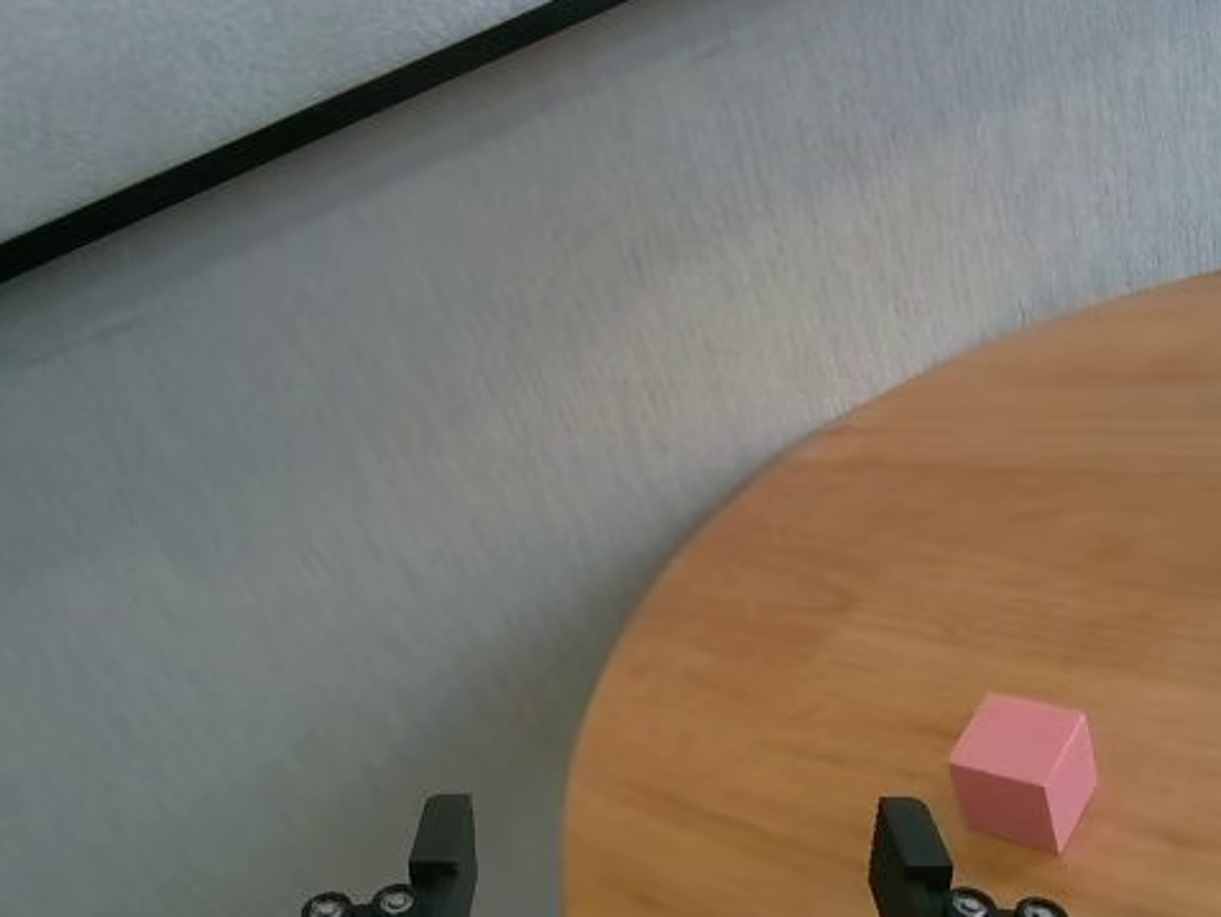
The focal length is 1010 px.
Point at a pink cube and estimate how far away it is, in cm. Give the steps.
Location: (1023, 754)
Edge pixels: (951, 753), (1092, 788)
Apparent size = sqrt((1092 - 951)^2 + (788 - 753)^2) = 145 px
Physical size ≈ 4.3 cm
Depth = focal length * physical size / apparent size = 1010 * 4.3 / 145 = 30.0 cm
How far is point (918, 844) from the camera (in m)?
0.161
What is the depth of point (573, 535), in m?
0.545
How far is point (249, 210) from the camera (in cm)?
43.0
